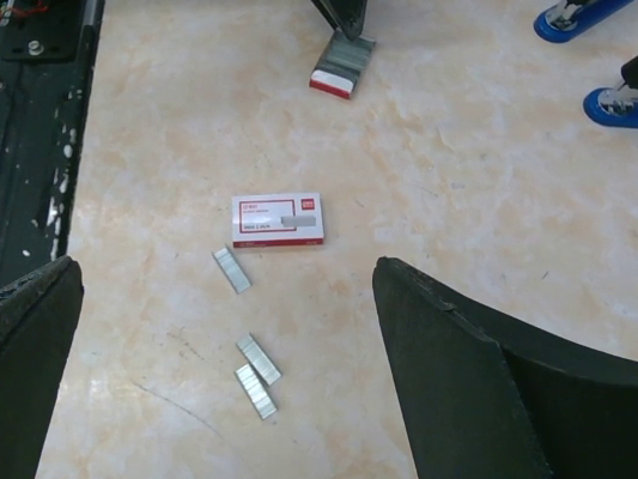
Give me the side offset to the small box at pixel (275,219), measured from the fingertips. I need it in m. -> 0.029 right
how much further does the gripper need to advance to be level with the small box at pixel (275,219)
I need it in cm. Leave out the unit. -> 16.3
